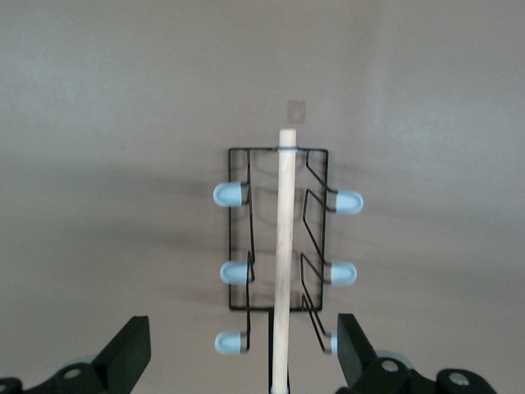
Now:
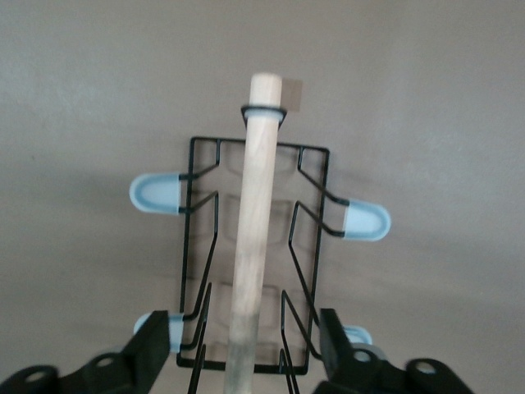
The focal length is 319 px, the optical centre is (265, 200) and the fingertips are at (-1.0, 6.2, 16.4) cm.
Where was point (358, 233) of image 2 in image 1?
[344, 210]
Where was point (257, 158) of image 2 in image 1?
[285, 176]
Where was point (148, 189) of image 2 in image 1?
[222, 194]
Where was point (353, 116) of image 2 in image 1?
[344, 123]
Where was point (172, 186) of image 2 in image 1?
[237, 192]
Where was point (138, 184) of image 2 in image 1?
[216, 191]
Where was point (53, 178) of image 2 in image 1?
[133, 184]
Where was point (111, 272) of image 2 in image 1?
[179, 248]
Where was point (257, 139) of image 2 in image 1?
[285, 166]
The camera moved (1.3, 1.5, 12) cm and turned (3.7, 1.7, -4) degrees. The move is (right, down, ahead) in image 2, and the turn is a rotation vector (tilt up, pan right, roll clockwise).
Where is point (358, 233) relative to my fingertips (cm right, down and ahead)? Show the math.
Match in image 1: (344, 210)
Lens distortion: small
With the camera's turn undone = (344, 210) rotated by (-3.7, -1.7, 4) degrees = (333, 236)
Disparity in x = 333 - 358 = -25 px
Pixels from centre = 333 - 265 = 68 px
Depth = (focal length × move right - pixels from centre × move ahead) / disparity = (319 × 1.3 - 68 × 12) / (-25) = (414.7 - 816) / (-25) = -401.3 / (-25) = 16.1 cm
Right of the camera = (x - centre x) × depth / focal length = (358 - 265) × 16.1 / 319 = 4.7 cm
Down from the camera = (y - centre y) × depth / focal length = (233 - 200) × 16.1 / 319 = 1.7 cm
From the fingertips = (right, down, depth) - fingertips = (4.7, 1.7, 16.1) - (-1.0, 6.2, 16.4) = (5.7, -4.5, -0.3) cm
Between the fingers? no
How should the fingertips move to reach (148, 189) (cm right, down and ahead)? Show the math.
Match in image 1: (222, 194)
Lens distortion: small
With the camera's turn undone = (222, 194) rotated by (-3.7, -1.7, 4) degrees = (212, 211)
Disparity in x = 212 - 148 = 64 px
Pixels from centre = 212 - 265 = -53 px
Depth = (focal length × move right - pixels from centre × move ahead) / disparity = (319 × 1.3 - (-53) × 12) / 64 = (414.7 - (-636)) / 64 = 1050.7 / 64 = 16.4 cm
Right of the camera = (x - centre x) × depth / focal length = (148 - 265) × 16.4 / 319 = -6.0 cm
Down from the camera = (y - centre y) × depth / focal length = (189 - 200) × 16.4 / 319 = -0.6 cm
From the fingertips = (right, down, depth) - fingertips = (-6.0, -0.6, 16.4) - (-1.0, 6.2, 16.4) = (-5.0, -6.8, 0.0) cm
Between the fingers? no
